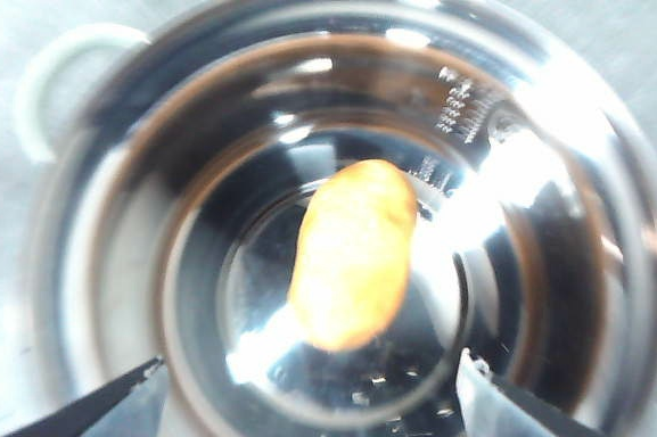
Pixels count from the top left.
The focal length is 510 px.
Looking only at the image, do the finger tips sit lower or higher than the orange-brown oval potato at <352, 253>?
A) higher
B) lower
B
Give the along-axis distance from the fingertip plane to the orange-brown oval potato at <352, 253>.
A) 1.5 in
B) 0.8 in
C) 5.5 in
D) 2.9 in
D
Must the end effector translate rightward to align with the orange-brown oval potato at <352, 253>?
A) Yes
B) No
A
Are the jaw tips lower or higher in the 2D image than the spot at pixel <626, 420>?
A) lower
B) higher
B
